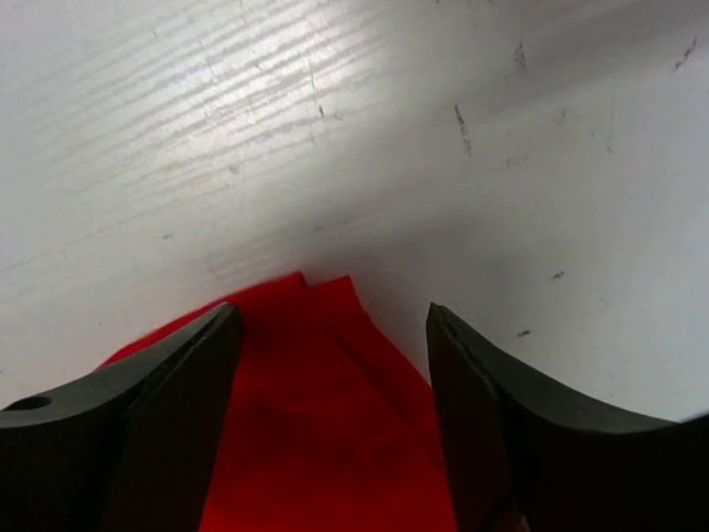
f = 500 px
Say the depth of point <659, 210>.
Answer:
about 151 mm
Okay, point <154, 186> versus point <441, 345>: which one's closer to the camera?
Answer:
point <441, 345>
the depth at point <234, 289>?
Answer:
about 162 mm
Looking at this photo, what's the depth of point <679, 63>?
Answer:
about 139 mm
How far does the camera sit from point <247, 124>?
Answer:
about 147 mm
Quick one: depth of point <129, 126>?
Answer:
about 148 mm
